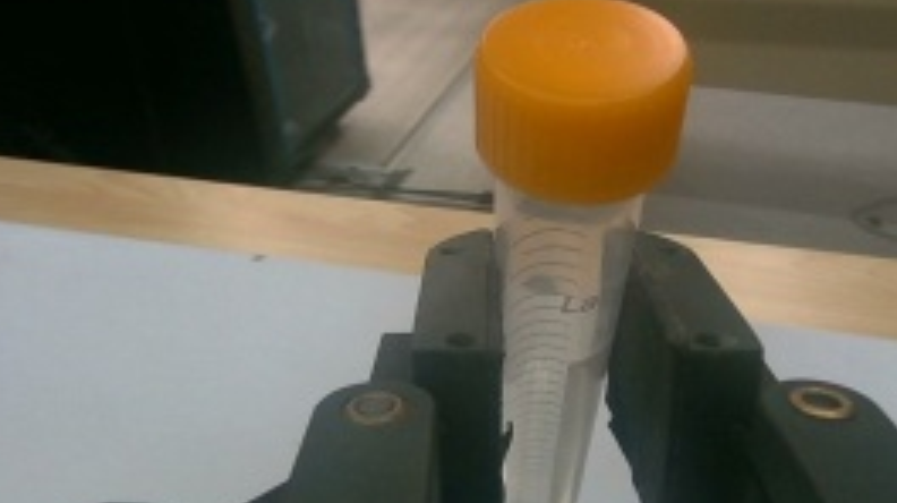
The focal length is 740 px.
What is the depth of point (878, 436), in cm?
6.7
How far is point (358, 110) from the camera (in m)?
2.191
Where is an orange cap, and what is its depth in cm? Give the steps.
Position in the image: (579, 66)
Edges: (477, 100), (684, 100)
Span in pixels = 684 - 477 = 207 px
True span ~ 1.7 cm
Depth = focal length * true span / span in pixels = 740 * 1.7 / 207 = 6.1 cm
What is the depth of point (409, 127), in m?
2.098
